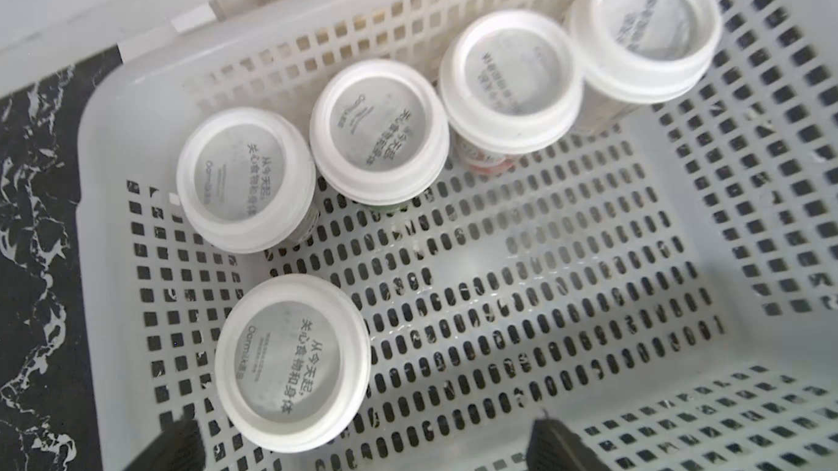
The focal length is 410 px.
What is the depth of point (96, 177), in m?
0.189
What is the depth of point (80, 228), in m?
0.183
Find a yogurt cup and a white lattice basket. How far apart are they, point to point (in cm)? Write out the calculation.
Yogurt cup: pixel (292, 359), depth ≈ 17.8 cm
White lattice basket: pixel (701, 285), depth ≈ 24.6 cm
Difference in the image plane ≈ 23.3 cm
Depth difference = 24.6 - 17.8 = 6.8 cm
Straight-line distance = √(difference in the image plane² + depth difference²) = √(23.3² + 6.8²) = 24.3 cm
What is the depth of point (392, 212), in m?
0.267
